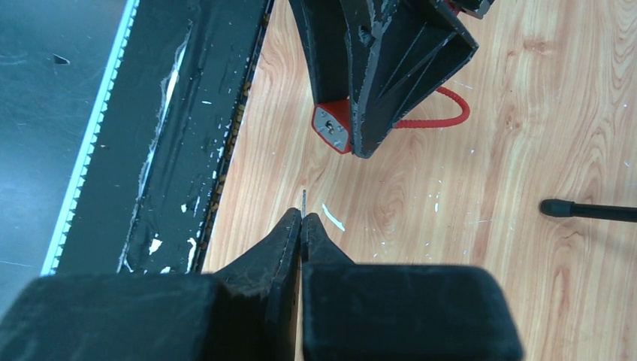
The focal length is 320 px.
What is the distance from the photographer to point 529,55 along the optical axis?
0.346 metres

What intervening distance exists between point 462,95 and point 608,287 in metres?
0.254

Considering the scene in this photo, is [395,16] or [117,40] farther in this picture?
[117,40]

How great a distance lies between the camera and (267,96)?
1.055 feet

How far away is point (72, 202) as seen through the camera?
0.300 m

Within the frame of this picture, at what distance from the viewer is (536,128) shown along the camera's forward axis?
1.119ft

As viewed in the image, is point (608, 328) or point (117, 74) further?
point (608, 328)

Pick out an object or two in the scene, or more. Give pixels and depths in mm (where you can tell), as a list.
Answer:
- key (304,200): 317 mm
- ribbed red cable (442,123)

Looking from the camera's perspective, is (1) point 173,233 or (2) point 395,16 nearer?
(2) point 395,16

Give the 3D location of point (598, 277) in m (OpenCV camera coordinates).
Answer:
(0.298, 0.103, 0.336)

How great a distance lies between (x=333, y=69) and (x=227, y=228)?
0.635 feet

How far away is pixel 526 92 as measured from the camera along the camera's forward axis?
1.125 feet

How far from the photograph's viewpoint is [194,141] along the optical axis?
0.314 meters

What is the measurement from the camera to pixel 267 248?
97 mm

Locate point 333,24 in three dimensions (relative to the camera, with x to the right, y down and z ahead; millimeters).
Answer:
(9, -80, 166)

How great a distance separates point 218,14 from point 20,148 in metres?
0.226

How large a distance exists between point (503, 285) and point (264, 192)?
0.262 m

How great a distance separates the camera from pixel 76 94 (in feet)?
1.002
